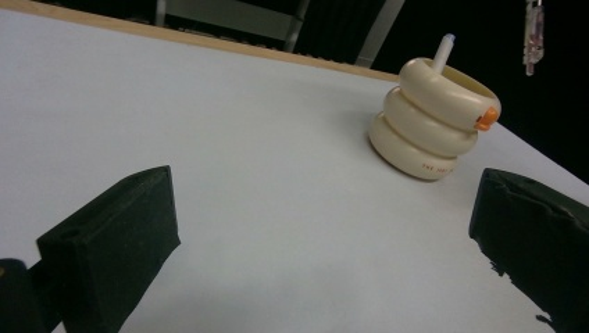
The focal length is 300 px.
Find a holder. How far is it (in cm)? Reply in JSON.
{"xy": [429, 121], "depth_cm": 28.0}
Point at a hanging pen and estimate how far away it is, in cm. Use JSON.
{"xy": [531, 35], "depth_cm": 24.6}
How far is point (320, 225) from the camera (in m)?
0.216
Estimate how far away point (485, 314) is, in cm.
20.7
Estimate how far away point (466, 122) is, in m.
0.270
